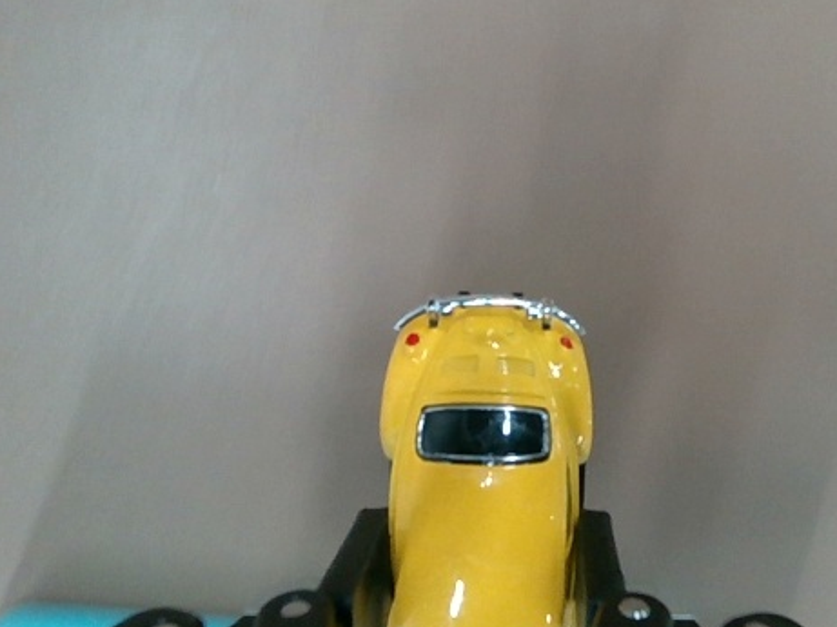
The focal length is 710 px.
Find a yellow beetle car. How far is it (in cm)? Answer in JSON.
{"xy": [487, 413], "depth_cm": 13.8}
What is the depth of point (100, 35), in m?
0.249
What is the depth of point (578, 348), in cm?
15.7
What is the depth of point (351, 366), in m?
0.282
